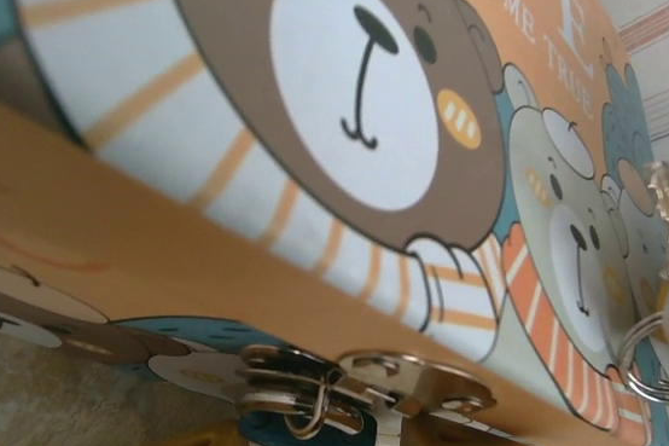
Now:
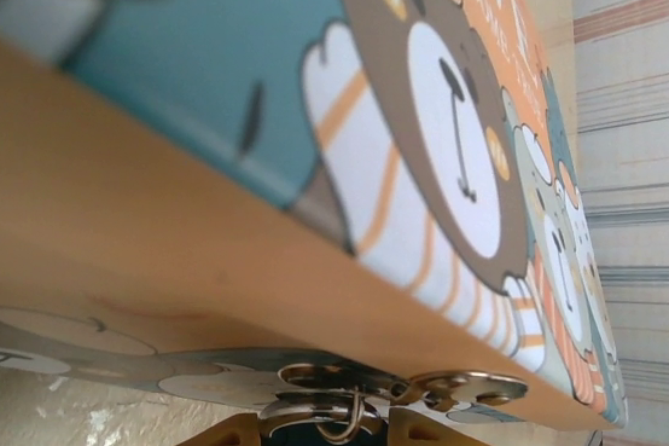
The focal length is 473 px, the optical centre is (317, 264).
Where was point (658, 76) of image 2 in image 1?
out of view
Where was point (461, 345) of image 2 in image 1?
moved
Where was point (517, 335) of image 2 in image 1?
moved
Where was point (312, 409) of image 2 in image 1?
moved
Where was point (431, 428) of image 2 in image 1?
on the gripper
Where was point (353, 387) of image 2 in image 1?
on the gripper
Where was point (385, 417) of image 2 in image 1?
on the gripper
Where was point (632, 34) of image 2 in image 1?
out of view
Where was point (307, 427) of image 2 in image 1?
on the gripper
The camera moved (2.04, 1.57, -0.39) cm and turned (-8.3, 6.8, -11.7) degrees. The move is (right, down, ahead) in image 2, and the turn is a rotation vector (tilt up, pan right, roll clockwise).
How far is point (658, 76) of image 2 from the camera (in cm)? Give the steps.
In image 1: out of view, so can't triangulate
Estimated depth ≈ 51.9 cm
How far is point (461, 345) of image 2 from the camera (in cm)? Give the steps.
In image 1: it moved, so can't triangulate
Estimated depth ≈ 5.9 cm
